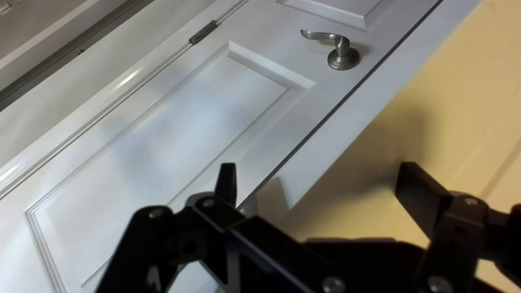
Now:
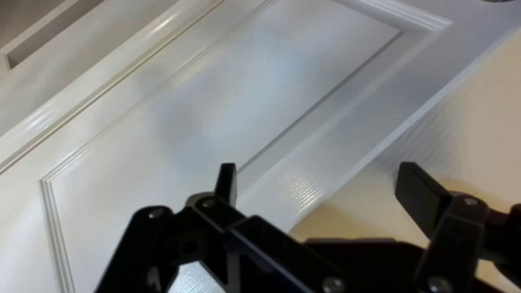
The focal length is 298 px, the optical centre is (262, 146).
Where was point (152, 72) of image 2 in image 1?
[115, 121]
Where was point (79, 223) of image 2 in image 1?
[64, 240]
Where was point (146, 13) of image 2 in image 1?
[107, 73]
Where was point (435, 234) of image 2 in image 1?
on the gripper
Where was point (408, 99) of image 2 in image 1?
[289, 134]
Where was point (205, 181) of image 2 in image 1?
[160, 199]
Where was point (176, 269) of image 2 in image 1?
on the gripper
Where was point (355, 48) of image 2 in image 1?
[260, 100]
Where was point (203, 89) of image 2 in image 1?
[156, 133]
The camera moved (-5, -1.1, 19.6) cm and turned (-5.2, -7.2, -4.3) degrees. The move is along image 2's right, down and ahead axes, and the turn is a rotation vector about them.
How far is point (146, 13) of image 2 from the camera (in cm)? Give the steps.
In image 1: (107, 73)
Lens distortion: small
Corrected for the turn = (107, 73) rotated by (5.2, 7.2, 4.3) degrees = (155, 39)
Disparity in y = 39 − 13 = 26 px
Pixels from centre = 39 − 146 = -107 px
Depth = (focal length × move down − pixels from centre × move ahead) ÷ disparity = (298 × (-1.1) − (-107) × 19.6) ÷ 26 = (-327.8 − (-2097.2)) ÷ 26 = 1769.4 ÷ 26 = 68.1 cm
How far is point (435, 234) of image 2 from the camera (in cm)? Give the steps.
In image 1: it moves with the camera, so can't triangulate
Depth ≈ 9.2 cm
